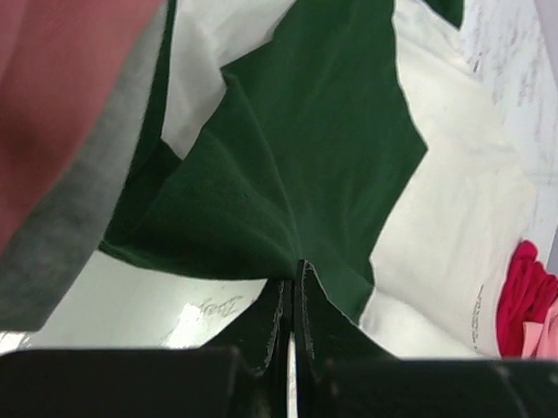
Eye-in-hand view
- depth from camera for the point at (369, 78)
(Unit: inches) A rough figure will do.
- approx. 13 in
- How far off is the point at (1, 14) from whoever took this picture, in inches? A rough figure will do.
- approx. 3 in
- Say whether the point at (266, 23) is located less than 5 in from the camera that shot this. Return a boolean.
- false
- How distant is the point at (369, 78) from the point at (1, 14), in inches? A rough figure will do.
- approx. 12 in
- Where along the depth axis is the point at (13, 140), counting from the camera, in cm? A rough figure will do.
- approx. 8 cm
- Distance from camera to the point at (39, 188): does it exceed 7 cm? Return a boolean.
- true
